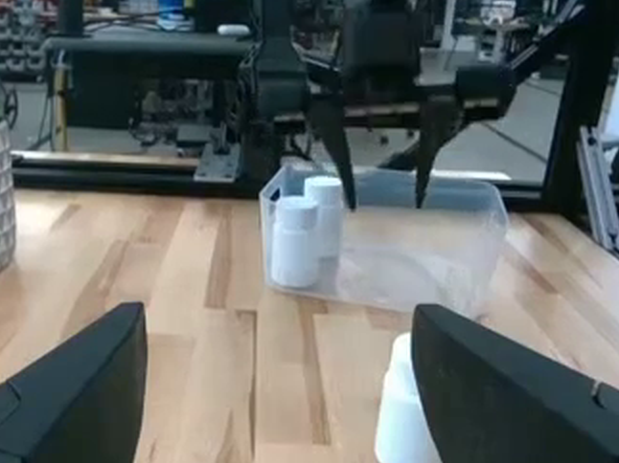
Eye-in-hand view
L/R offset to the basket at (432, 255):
right: 15.7 centimetres
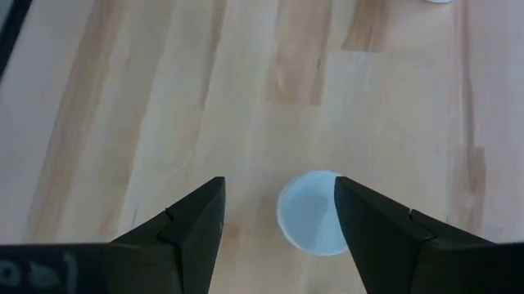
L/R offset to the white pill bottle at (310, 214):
right: 1.0 centimetres
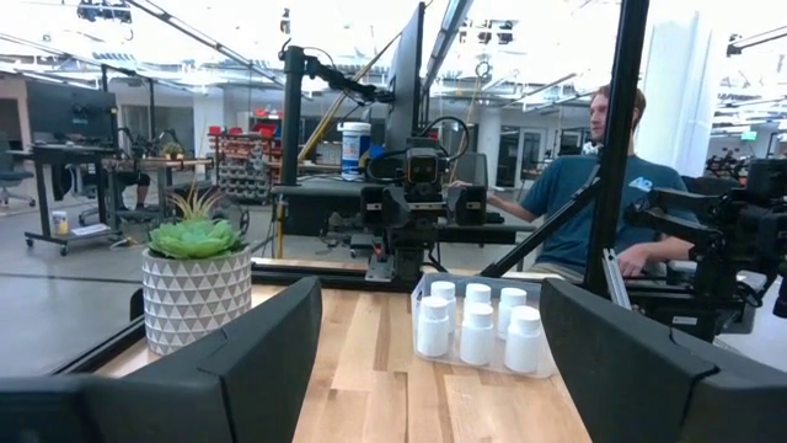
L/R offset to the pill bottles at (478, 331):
right: 9.6 centimetres
